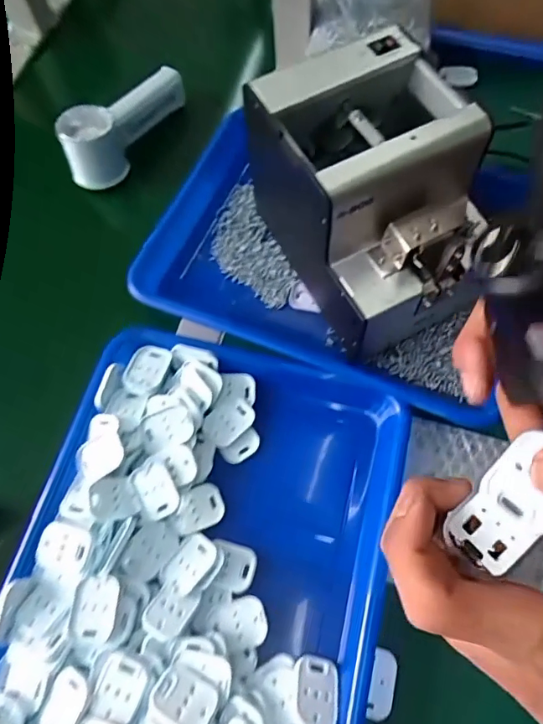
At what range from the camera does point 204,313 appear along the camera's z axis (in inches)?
16.40

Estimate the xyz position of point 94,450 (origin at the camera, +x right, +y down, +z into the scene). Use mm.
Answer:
(-132, 66, 368)

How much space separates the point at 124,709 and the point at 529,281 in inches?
12.98

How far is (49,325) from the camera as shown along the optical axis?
2.612ft

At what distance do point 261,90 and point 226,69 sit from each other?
96.1 cm

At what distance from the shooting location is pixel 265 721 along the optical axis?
0.299 meters

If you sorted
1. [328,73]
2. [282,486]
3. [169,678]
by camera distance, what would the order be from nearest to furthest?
1. [169,678]
2. [328,73]
3. [282,486]

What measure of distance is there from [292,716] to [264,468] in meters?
0.160

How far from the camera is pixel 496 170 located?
1.533ft

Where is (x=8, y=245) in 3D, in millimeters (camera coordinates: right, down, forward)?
(-389, -173, 729)

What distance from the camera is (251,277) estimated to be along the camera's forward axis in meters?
0.451

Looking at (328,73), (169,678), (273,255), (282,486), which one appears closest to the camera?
(169,678)

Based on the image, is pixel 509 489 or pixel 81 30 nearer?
pixel 509 489

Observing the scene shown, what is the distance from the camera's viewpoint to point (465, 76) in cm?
53.6

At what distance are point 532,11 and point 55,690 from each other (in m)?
0.785

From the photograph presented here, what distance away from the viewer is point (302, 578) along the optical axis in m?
0.360

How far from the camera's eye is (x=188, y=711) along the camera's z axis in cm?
29.6

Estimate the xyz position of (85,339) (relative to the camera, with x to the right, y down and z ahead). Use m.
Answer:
(-0.308, -0.037, 0.817)

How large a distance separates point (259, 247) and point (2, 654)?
1.209 feet

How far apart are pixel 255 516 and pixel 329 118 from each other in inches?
11.92

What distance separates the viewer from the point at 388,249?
355 mm

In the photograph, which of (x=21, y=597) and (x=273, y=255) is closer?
(x=21, y=597)
